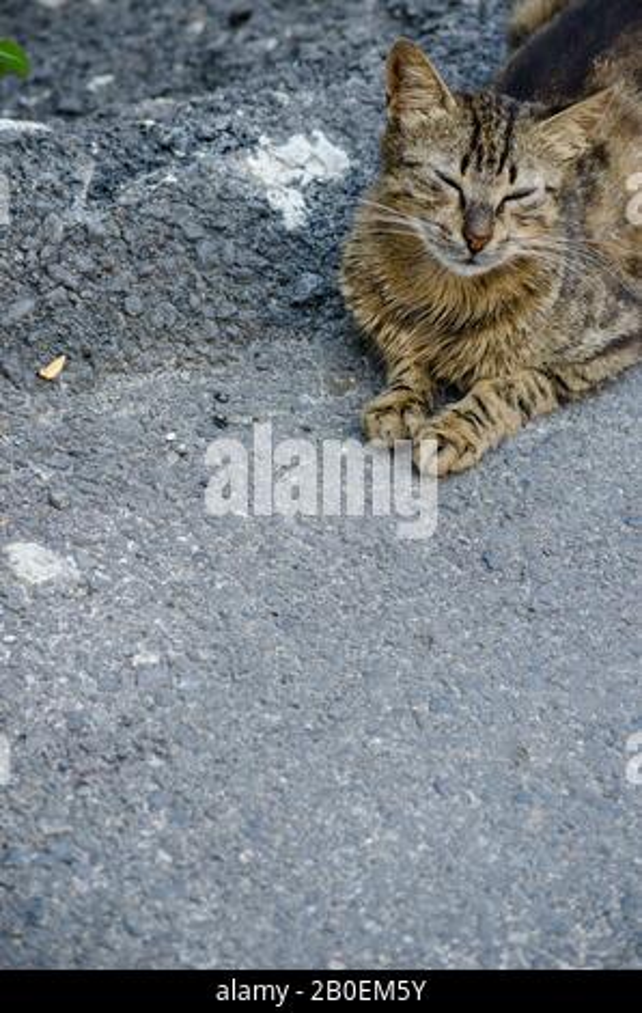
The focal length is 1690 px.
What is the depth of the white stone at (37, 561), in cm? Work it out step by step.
Edge pixels: (6, 547), (77, 579)
Real size ≈ 17.2 cm
Size in pixels = √((77 − 6)² + (579 − 547)²) = 78 px
Distance = focal length × real size ÷ size in pixels = 1690 × 17.2 ÷ 78 = 372.7 cm
